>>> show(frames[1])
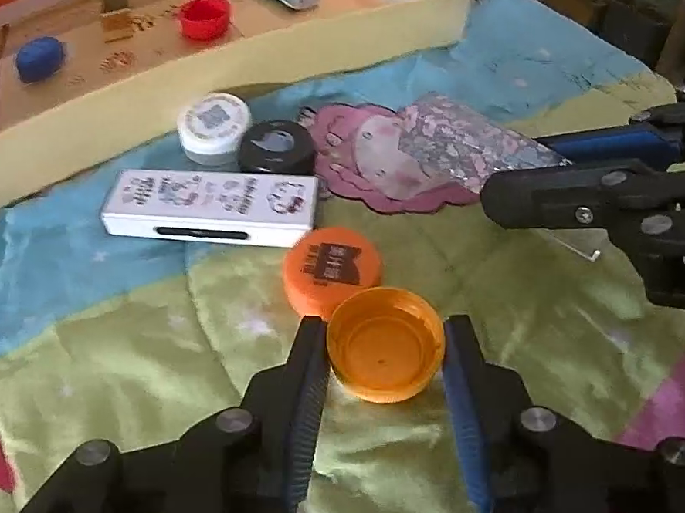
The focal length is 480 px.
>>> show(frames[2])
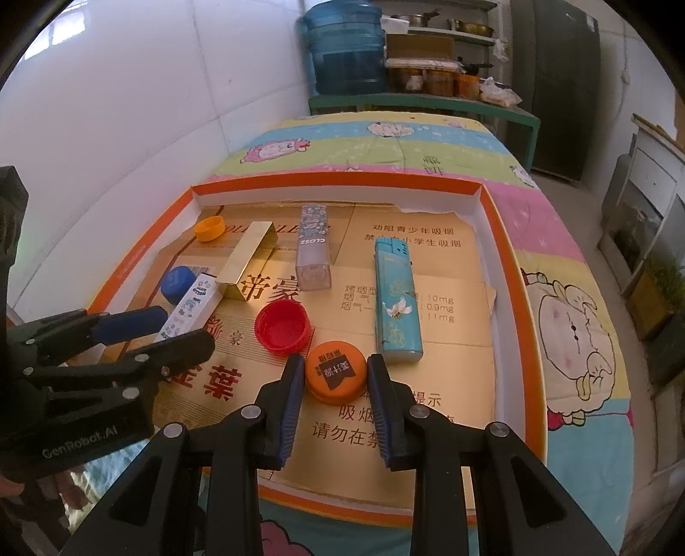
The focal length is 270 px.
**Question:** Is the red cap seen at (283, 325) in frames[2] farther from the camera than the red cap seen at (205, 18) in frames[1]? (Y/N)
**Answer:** N

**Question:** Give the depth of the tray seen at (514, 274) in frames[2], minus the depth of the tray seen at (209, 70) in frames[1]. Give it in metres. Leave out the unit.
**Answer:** -0.055

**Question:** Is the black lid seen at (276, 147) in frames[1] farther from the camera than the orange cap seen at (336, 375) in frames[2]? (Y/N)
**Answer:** Y

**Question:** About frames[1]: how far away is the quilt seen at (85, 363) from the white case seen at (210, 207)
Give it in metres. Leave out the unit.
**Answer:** 0.067

